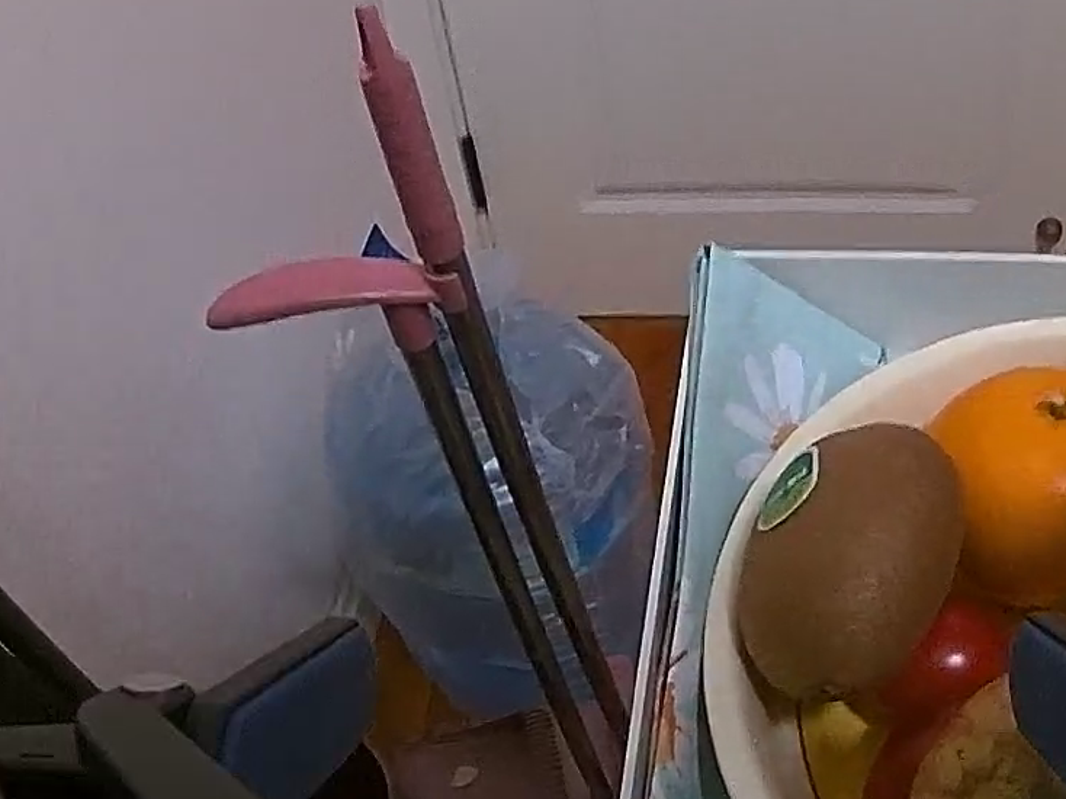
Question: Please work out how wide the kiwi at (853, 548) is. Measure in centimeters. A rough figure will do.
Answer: 4

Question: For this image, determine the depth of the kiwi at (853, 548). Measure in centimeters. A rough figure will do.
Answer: 21

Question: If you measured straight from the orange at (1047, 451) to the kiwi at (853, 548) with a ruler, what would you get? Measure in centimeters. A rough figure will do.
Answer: 6

